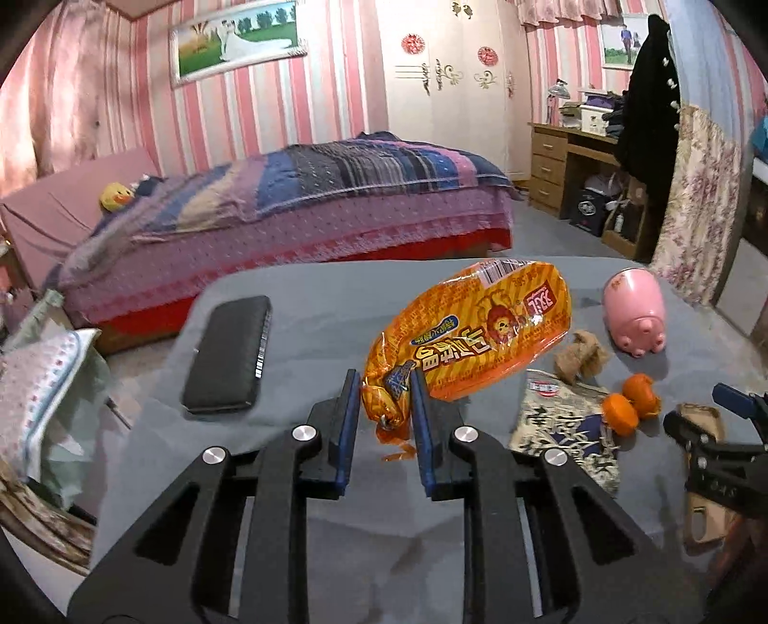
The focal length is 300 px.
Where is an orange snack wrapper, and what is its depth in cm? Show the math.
Pixel: (486, 321)
Opposite edges: (427, 290), (487, 385)
Span in pixels = sqrt((487 - 427)^2 + (385 - 290)^2) = 112 px
Physical span: about 5.6 cm
Depth = focal length * physical span / span in pixels = 300 * 5.6 / 112 = 15.0 cm
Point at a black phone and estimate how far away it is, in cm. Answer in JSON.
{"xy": [228, 365], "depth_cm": 25.2}
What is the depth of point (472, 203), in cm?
110.5
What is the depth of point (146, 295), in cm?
88.4
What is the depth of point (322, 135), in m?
2.47
